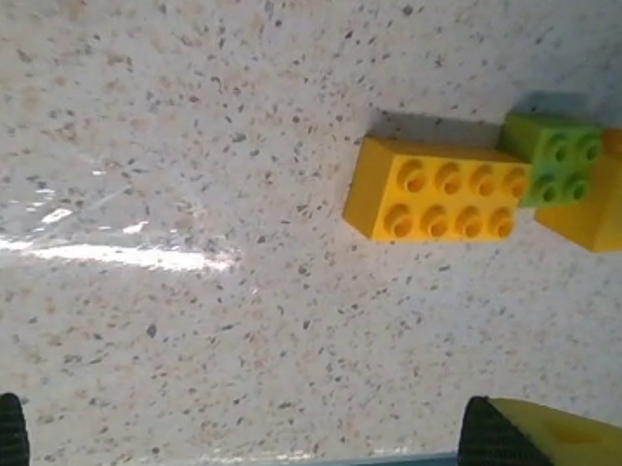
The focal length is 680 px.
The small green brick at (558,148), left of the hand or right of it?
right
how far in front of the tool tip is the small green brick at (558,148), along the approach
Report lengths in centimeters.
approx. 15.6 cm
